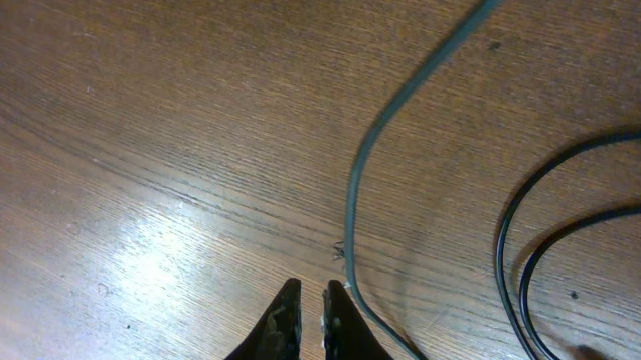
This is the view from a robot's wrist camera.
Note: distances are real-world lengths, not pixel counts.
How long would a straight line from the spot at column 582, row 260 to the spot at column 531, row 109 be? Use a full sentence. The spot at column 582, row 260 and the spot at column 531, row 109 sit about 0.076 metres from each other.
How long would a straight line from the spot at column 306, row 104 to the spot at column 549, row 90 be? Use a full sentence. The spot at column 306, row 104 and the spot at column 549, row 90 sit about 0.113 metres from each other.
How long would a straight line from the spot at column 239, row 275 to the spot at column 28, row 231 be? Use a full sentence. The spot at column 239, row 275 and the spot at column 28, row 231 sit about 0.190 metres from each other.
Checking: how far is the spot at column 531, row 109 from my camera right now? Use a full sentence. The spot at column 531, row 109 lies at roughly 0.145 metres from the camera.
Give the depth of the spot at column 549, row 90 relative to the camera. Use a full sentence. The estimated depth of the spot at column 549, row 90 from the camera is 0.142 metres.
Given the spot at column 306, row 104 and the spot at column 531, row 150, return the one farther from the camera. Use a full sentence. As for the spot at column 306, row 104 and the spot at column 531, row 150, the farther away is the spot at column 306, row 104.
